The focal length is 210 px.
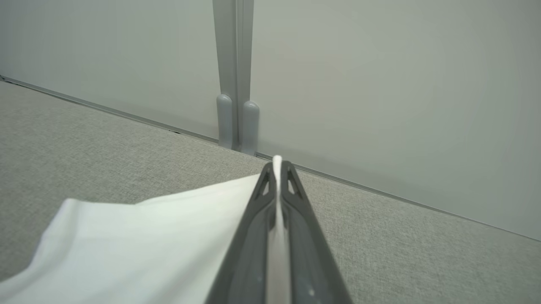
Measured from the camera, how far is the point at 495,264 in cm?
16.8

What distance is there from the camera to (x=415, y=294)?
0.141 metres

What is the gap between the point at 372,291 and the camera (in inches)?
5.51
